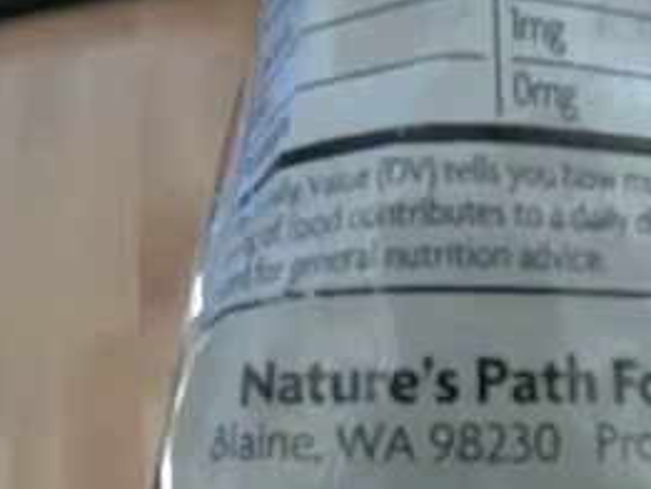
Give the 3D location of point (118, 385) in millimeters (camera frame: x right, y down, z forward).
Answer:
(-127, 87, 501)

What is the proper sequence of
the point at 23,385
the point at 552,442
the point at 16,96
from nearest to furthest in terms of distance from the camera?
the point at 552,442, the point at 23,385, the point at 16,96

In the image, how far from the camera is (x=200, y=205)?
566 mm

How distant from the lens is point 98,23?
68.6 cm

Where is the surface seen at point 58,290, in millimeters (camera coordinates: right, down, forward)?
(-176, 32, 549)

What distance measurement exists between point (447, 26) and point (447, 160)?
1.4 cm

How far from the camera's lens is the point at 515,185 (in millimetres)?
64

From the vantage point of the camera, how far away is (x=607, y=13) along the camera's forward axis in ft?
0.24

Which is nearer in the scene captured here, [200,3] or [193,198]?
[193,198]

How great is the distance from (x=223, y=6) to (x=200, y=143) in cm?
13.9

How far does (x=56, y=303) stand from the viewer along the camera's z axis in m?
0.54

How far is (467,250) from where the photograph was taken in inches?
2.40

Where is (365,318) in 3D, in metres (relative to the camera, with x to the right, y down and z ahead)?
(0.003, 0.006, 0.060)

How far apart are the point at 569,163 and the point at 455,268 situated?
0.046 ft

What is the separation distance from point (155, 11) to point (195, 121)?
128 mm

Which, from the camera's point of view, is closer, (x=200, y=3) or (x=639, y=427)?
(x=639, y=427)

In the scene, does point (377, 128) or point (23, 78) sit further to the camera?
point (23, 78)

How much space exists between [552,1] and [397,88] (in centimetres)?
1.6

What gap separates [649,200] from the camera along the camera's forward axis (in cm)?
6.4

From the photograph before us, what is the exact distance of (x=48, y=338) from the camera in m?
0.53

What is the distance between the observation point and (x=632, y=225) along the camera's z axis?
63 mm

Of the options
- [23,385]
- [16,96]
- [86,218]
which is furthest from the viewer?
[16,96]
